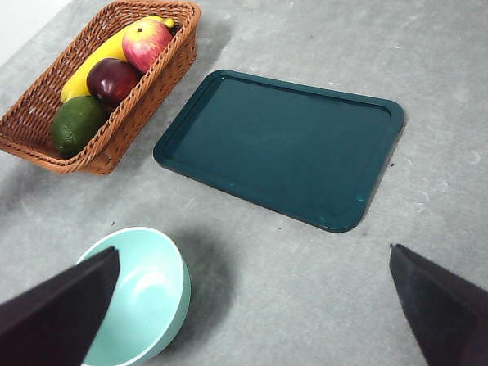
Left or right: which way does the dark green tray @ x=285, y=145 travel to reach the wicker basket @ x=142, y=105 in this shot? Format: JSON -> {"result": "left"}
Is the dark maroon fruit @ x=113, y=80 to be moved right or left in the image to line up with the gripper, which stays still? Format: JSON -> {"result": "right"}
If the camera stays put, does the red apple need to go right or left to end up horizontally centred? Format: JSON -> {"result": "right"}
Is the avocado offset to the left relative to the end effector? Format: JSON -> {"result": true}
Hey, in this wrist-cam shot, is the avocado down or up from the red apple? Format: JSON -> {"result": "down"}
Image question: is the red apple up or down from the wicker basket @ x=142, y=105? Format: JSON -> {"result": "up"}
